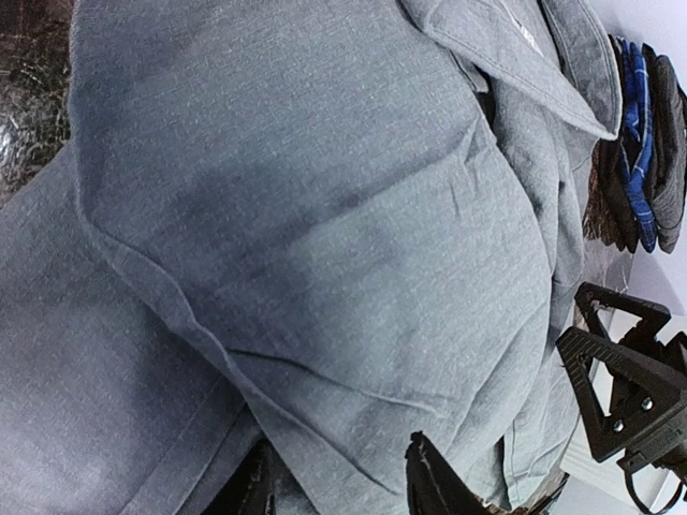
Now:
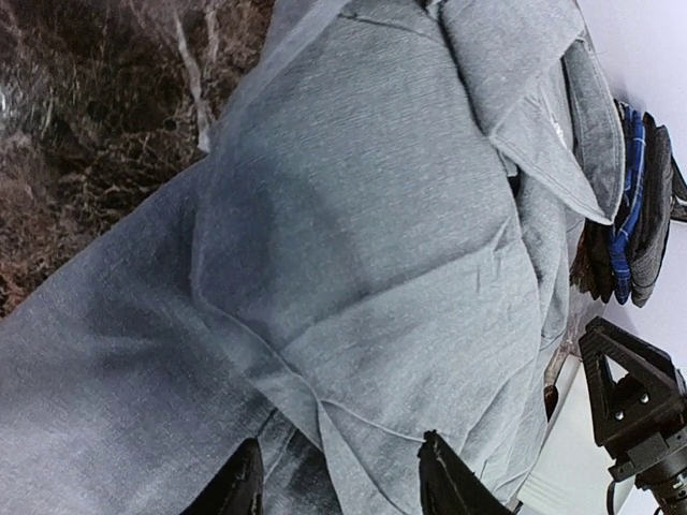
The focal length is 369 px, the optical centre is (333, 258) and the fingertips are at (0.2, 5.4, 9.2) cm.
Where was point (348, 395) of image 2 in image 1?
[310, 350]
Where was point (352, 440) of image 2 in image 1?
[322, 405]
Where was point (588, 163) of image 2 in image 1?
[580, 80]
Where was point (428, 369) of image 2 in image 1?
[415, 318]
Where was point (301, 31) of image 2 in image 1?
out of view
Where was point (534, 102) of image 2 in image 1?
[484, 1]
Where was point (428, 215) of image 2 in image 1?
[375, 126]
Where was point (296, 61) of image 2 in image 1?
out of view
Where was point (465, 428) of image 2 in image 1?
[470, 388]
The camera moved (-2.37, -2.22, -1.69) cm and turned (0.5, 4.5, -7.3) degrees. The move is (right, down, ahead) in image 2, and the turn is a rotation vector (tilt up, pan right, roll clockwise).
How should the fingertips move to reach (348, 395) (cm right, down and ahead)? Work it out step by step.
Same point in image 1: (310, 350)
Lens distortion: small
Corrected for the turn = (310, 350) rotated by (-0.5, -4.5, 7.3) degrees = (269, 349)
Disparity in x = 269 - 348 = -79 px
Pixels from centre = 269 - 333 = -64 px
Depth = (focal length · move right - pixels from centre · move ahead) / disparity = (369 · (-2.37) - (-64) · (-1.69)) / (-79) = (-874.53 - 108.16) / (-79) = -982.69 / (-79) = 12.4 cm
Right of the camera ≈ 0.5 cm
Down from the camera ≈ 4.8 cm
From the fingertips = (right, down, depth) - fingertips = (0.5, 4.8, 12.4) - (0.2, 5.4, 9.2) = (0.3, -0.6, 3.2) cm
Between the fingers? no
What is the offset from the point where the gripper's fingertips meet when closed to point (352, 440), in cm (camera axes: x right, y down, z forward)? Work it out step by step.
Same point in image 1: (322, 405)
Lens distortion: significant, but it mostly cancels in the depth
Corrected for the turn = (322, 405) rotated by (-0.5, -4.5, 7.3) degrees = (274, 405)
Disparity in x = 274 - 352 = -78 px
Pixels from centre = 274 - 333 = -59 px
Depth = (focal length · move right - pixels from centre · move ahead) / disparity = (369 · (-2.37) - (-59) · (-1.69)) / (-78) = (-874.53 - 99.71) / (-78) = -974.24 / (-78) = 12.5 cm
Right of the camera ≈ 0.7 cm
Down from the camera ≈ 6.7 cm
From the fingertips = (right, down, depth) - fingertips = (0.7, 6.7, 12.5) - (0.2, 5.4, 9.2) = (0.5, 1.3, 3.3) cm
Between the fingers? no
